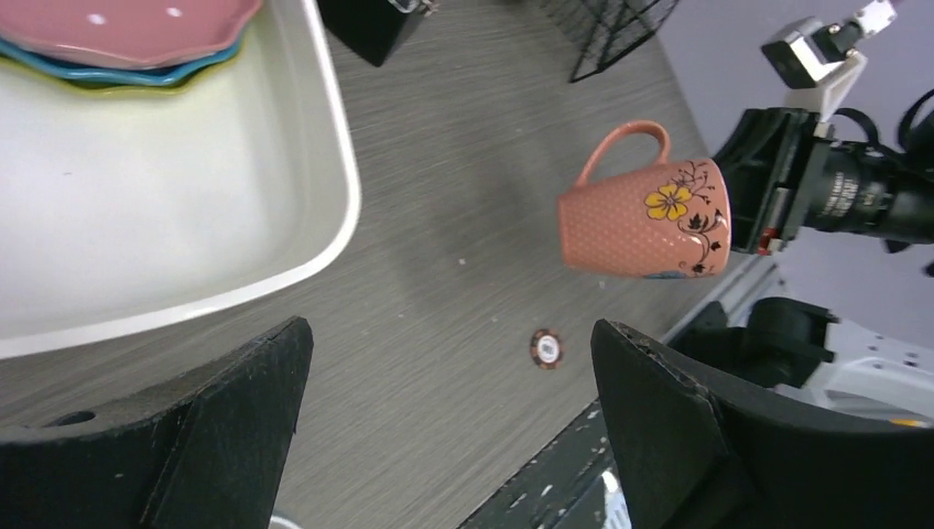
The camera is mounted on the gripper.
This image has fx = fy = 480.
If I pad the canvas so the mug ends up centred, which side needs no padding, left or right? Left.
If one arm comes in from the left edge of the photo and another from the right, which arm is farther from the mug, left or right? Left.
